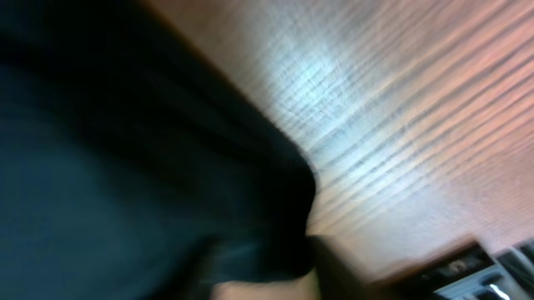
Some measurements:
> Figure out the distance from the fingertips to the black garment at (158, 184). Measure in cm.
roughly 4.4 cm
